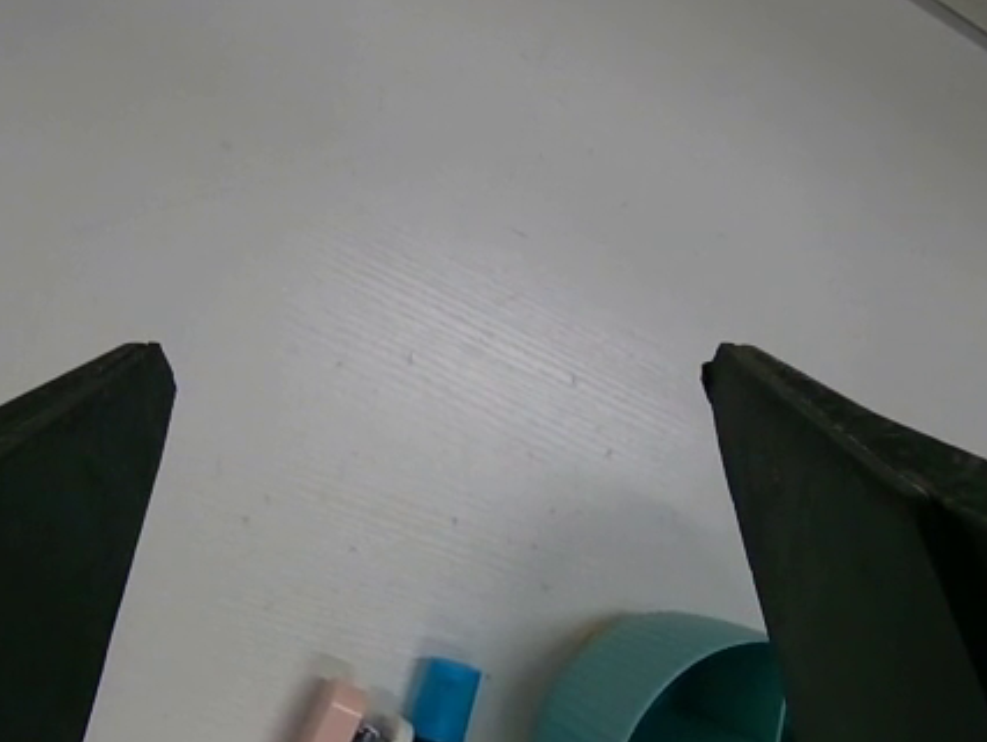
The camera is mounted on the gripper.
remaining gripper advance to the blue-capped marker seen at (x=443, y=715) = 1.5 cm
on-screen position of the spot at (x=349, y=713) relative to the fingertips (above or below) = below
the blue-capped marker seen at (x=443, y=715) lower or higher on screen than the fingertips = lower
